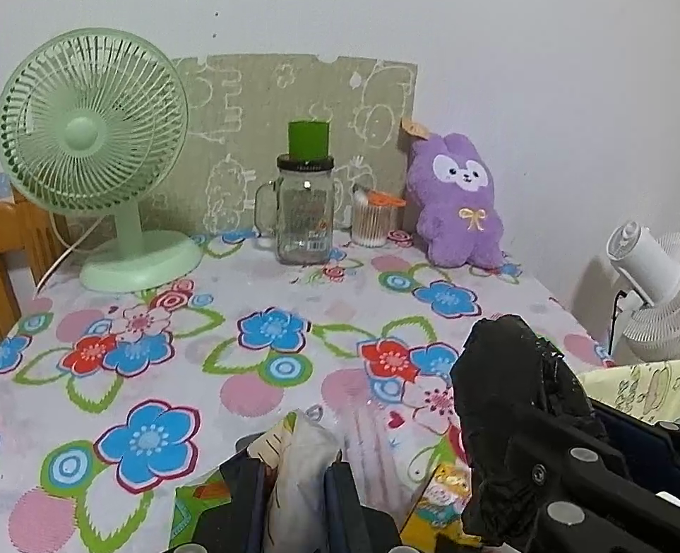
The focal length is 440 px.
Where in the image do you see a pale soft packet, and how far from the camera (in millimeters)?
[298,503], 94 millimeters

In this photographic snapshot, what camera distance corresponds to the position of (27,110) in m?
0.34

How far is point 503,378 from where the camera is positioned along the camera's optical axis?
129 mm

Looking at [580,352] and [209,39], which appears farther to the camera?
[209,39]

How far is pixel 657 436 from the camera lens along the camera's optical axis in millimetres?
90

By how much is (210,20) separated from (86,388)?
0.52 metres

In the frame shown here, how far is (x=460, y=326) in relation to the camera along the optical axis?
466 mm

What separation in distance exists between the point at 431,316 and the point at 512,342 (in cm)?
35.3

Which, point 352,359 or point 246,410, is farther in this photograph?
point 352,359

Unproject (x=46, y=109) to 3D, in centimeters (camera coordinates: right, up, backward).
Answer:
(-28.0, 18.4, -34.2)

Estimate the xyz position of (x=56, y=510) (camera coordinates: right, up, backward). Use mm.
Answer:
(-192, -152, -217)

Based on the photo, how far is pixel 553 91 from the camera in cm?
66.9

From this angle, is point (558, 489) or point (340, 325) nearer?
point (558, 489)

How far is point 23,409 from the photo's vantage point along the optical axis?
0.973 feet

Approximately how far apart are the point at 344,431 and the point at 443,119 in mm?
545

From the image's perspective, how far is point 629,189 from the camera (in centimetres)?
78.3

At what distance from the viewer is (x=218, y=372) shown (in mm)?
368

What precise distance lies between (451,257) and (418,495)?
38.8cm
